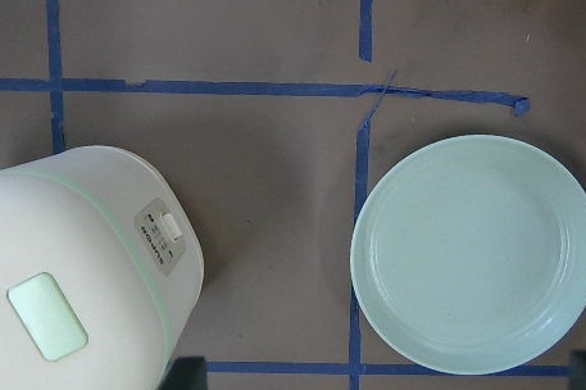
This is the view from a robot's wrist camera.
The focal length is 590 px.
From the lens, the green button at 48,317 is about 30.7cm away.
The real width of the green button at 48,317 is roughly 2.5cm.
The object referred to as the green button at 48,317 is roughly 4.4cm long.
